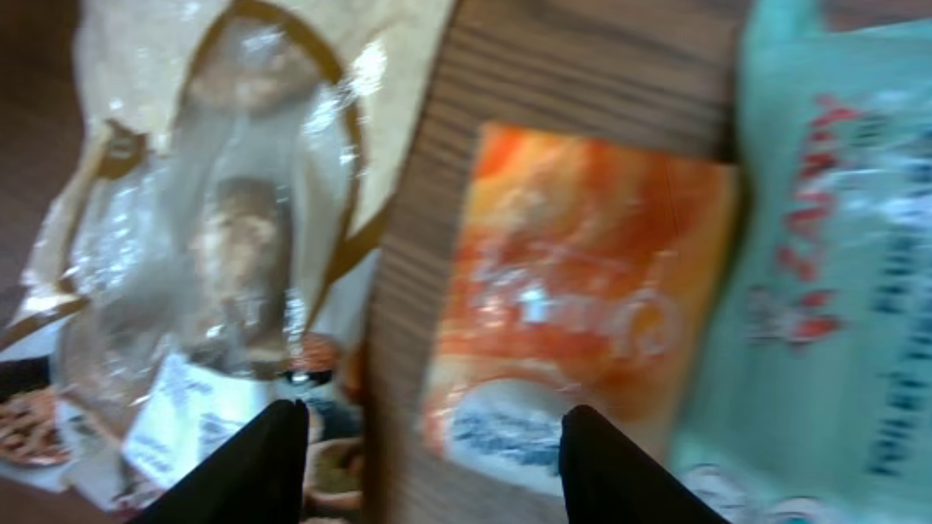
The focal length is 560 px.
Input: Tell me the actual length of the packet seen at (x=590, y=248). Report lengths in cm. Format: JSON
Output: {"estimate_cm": 7.3}
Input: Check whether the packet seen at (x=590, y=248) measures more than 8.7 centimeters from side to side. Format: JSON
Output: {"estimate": false}
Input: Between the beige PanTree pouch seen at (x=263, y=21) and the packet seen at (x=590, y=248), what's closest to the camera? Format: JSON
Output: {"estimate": "packet"}
